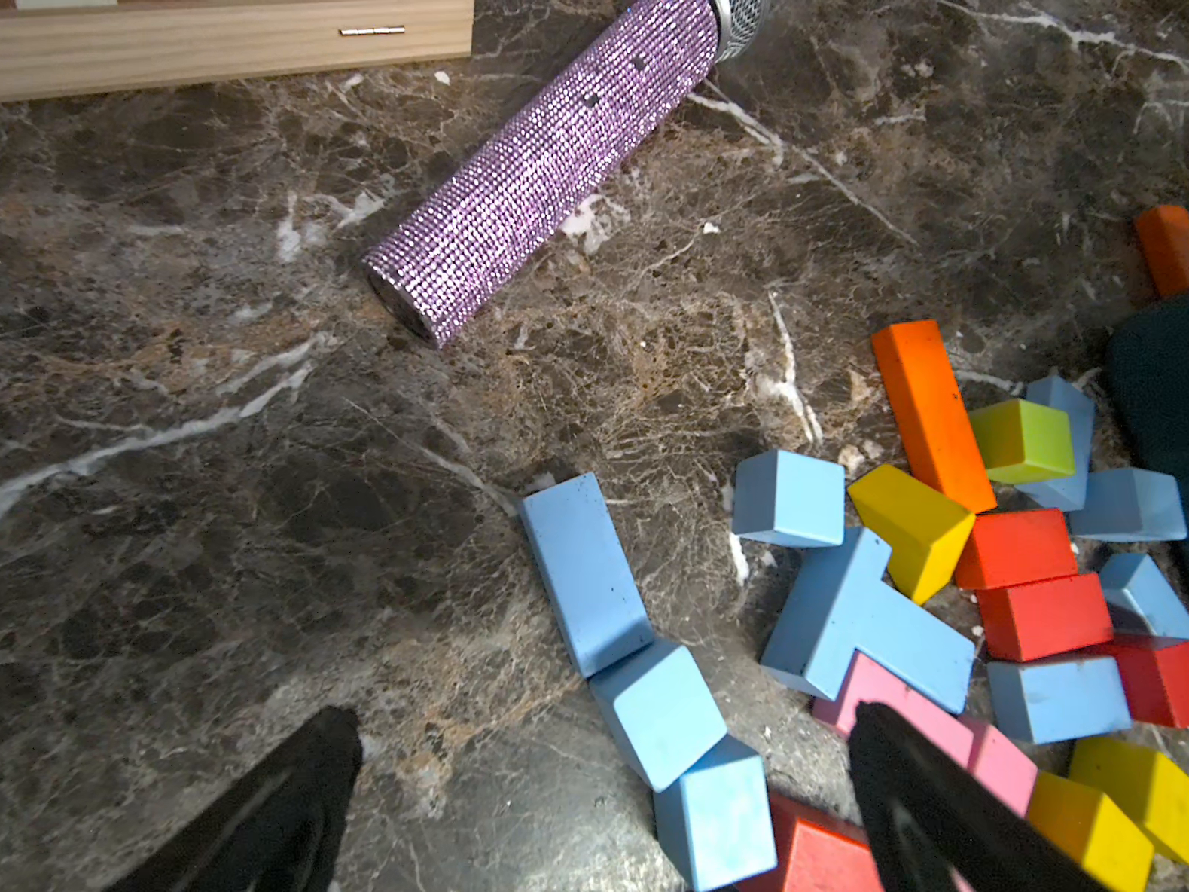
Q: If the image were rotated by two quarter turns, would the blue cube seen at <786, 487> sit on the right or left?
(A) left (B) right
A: (A)
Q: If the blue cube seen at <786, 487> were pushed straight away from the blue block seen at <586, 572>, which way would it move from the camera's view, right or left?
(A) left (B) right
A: (B)
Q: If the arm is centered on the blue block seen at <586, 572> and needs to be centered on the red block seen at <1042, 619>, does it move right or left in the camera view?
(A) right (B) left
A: (A)
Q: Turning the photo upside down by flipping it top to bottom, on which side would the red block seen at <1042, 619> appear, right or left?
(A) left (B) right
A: (B)
